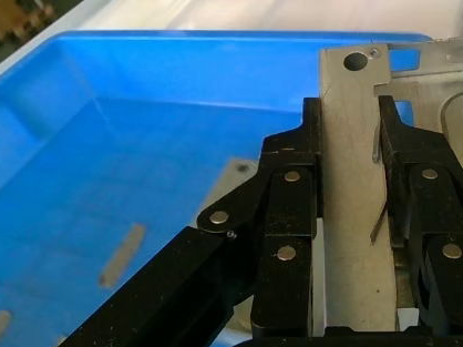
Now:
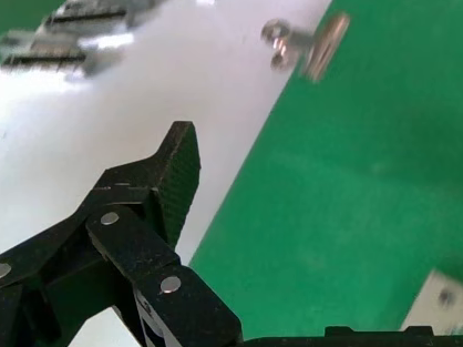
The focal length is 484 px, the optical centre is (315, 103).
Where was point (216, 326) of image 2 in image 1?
on the gripper
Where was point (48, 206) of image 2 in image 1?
out of view
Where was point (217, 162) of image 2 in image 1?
out of view
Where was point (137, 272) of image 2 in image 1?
on the gripper
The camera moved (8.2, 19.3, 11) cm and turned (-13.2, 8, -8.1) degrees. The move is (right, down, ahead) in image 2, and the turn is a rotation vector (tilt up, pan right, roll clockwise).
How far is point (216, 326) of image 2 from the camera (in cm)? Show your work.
In image 1: it moves with the camera, so can't triangulate
Depth by eye ~ 7.9 cm
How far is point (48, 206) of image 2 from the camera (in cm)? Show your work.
In image 1: out of view, so can't triangulate
Depth by eye ~ 42.5 cm
